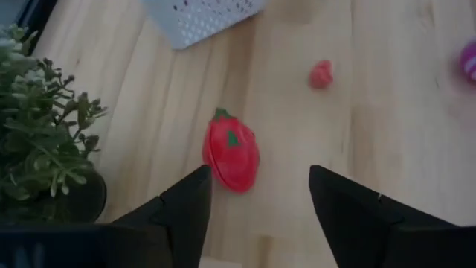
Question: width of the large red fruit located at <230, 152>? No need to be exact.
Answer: ~0.05 m

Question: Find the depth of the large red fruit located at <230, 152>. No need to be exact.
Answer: ~0.20 m

